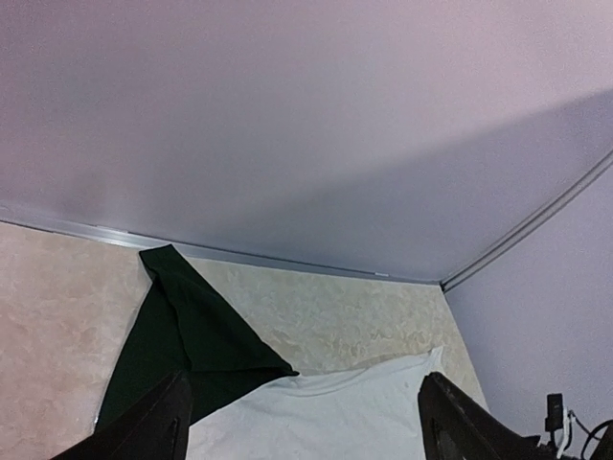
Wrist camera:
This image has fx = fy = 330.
What do the fingertips have to move, sideways, up/down and forward/back, to reach the wrinkled white cloth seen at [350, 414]? No need to be exact. Don't use digits. Right: six centimetres / down: thirty-three centimetres / forward: twenty centimetres
